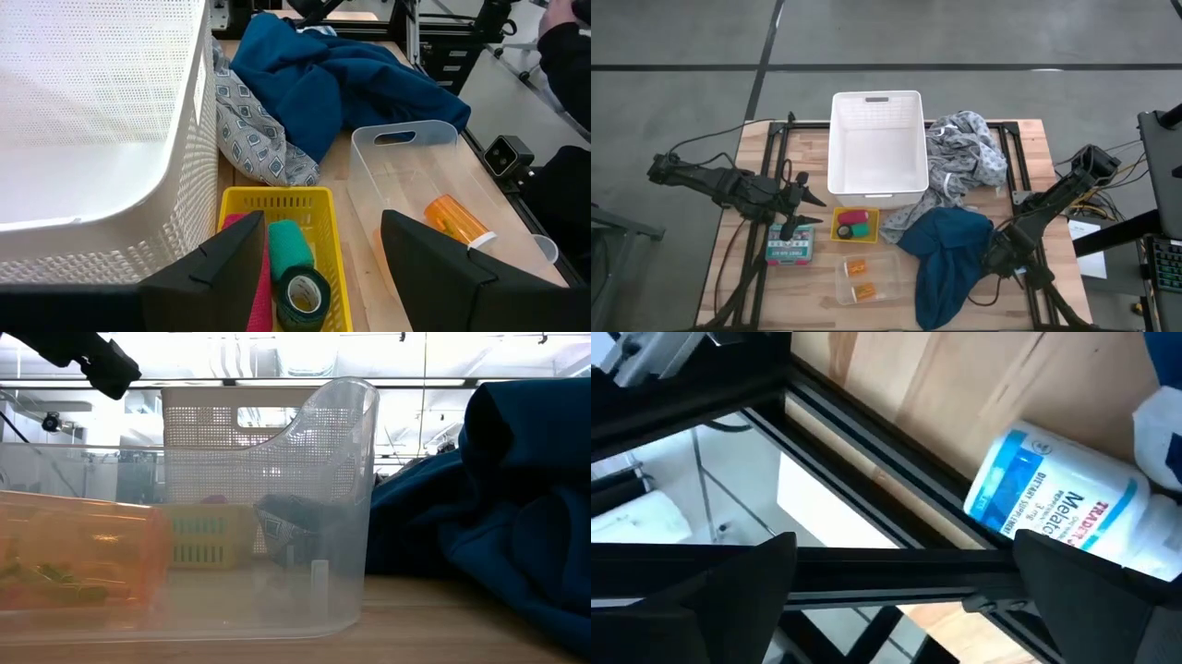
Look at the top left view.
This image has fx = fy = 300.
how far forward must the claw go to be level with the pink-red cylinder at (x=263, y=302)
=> Something like 10 cm.
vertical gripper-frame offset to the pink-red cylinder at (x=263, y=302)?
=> It's 13 cm down.
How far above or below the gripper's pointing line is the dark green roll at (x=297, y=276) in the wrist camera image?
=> Target offset 12 cm down.
